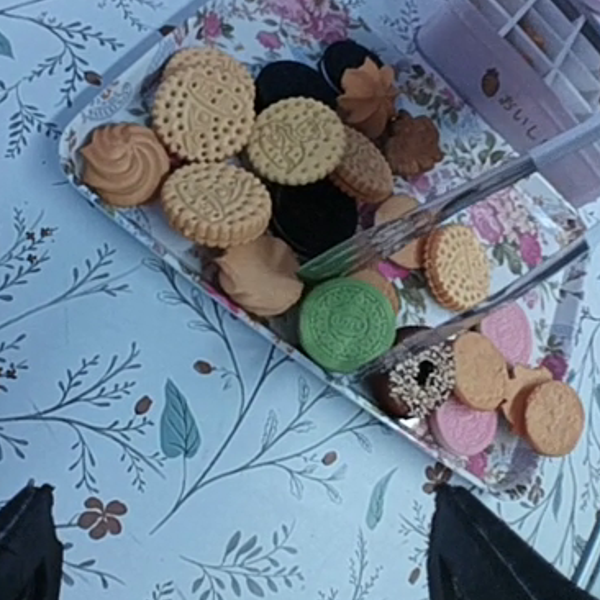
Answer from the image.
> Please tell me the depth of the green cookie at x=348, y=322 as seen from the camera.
approx. 240 mm
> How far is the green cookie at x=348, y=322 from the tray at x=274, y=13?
approx. 197 mm
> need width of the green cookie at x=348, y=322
approx. 43 mm
